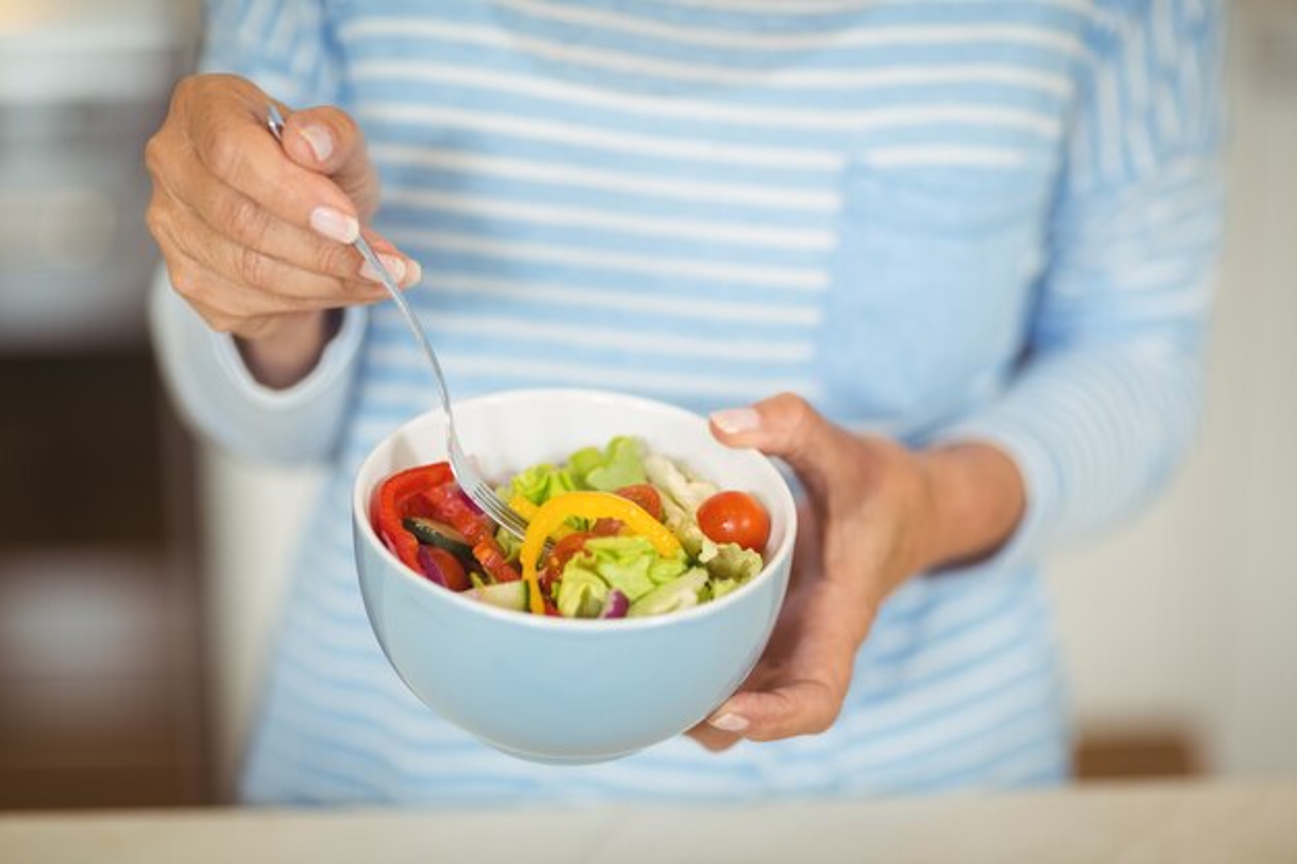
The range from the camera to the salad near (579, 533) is 73 cm.
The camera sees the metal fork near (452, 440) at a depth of 75 cm.
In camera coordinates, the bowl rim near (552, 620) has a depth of 67 cm.
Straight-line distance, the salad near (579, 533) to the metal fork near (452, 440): 6 cm.
